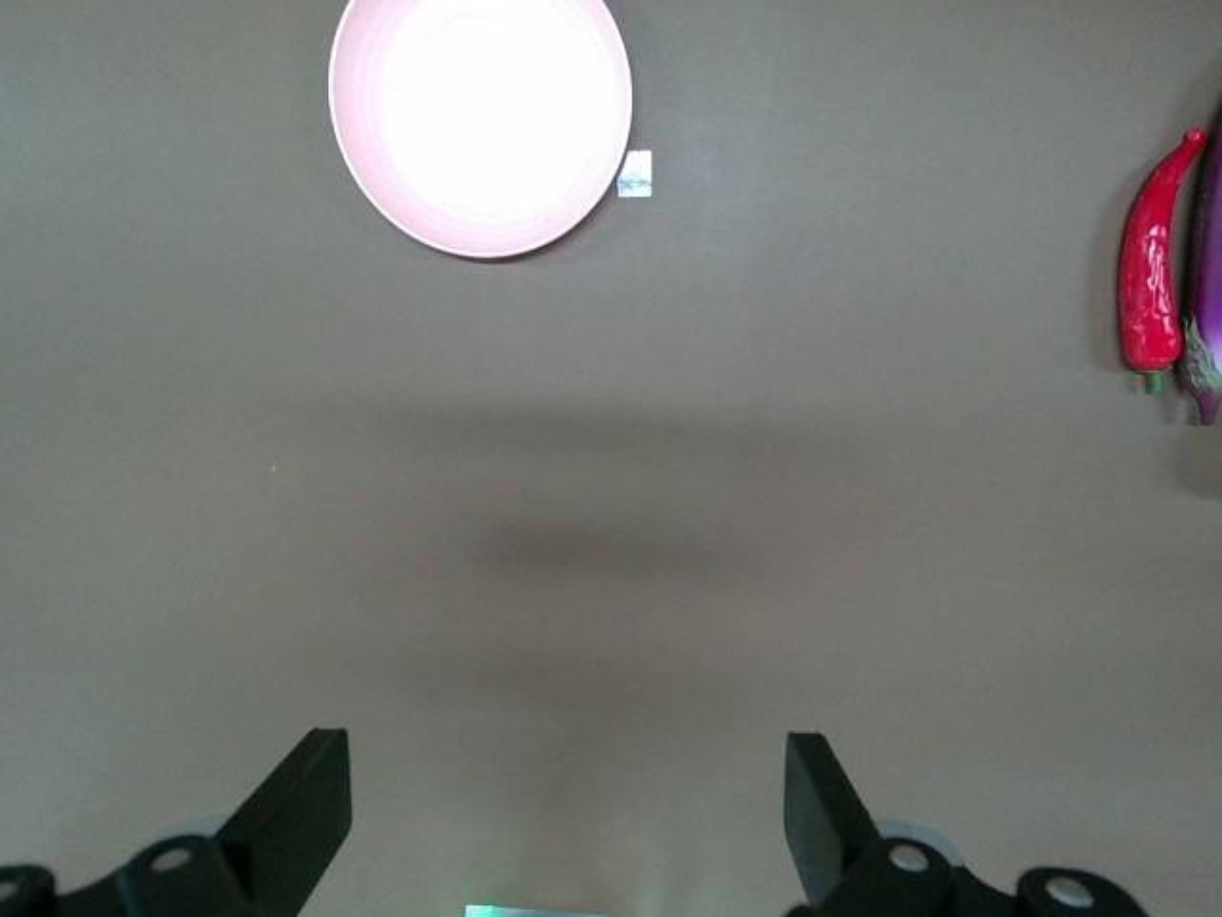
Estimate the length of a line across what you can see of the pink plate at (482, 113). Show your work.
True size ≈ 19.1 cm
Edge pixels: (335, 128), (627, 128)
Size in the image = 627 - 335 = 292 px
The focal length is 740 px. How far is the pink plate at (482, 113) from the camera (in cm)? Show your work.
Distance = focal length * true size / size in the image = 740 * 19.1 / 292 = 48.4 cm
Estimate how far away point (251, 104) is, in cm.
50.2
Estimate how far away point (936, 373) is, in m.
0.54
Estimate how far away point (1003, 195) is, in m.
0.51
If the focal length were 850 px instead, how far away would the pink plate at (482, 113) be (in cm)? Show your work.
Distance = focal length * true size / size in the image = 850 * 19.1 / 292 = 55.6 cm
